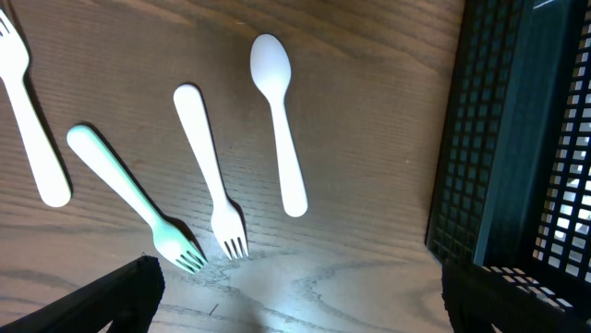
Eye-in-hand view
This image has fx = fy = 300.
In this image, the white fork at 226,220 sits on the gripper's left.
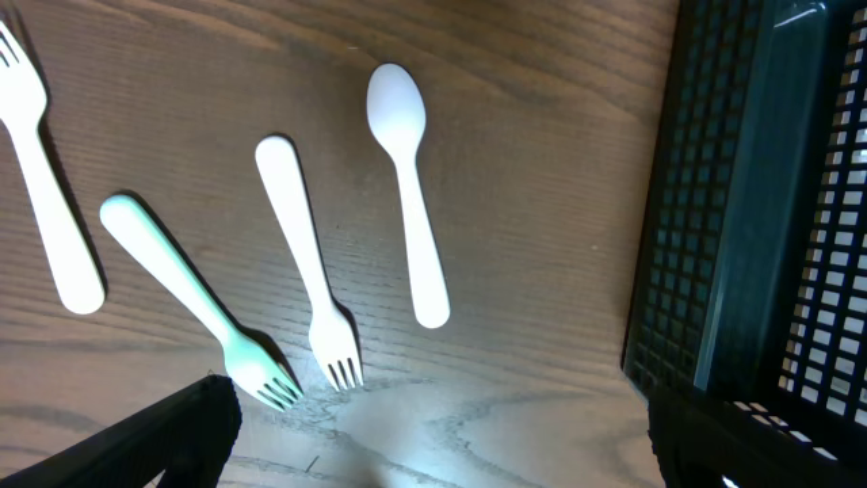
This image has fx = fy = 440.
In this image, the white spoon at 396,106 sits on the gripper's left.
